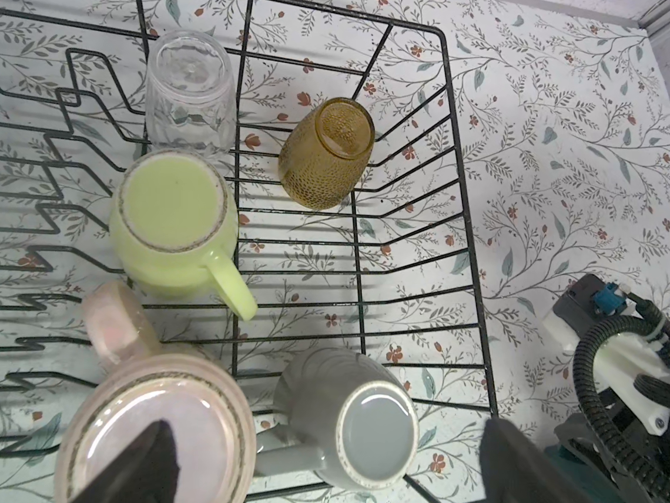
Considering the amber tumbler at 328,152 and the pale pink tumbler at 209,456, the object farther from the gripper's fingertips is the amber tumbler.
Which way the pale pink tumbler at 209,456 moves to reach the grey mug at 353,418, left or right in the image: right.
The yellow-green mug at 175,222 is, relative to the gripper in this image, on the left.
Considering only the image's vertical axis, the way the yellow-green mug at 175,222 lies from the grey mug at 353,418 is up.
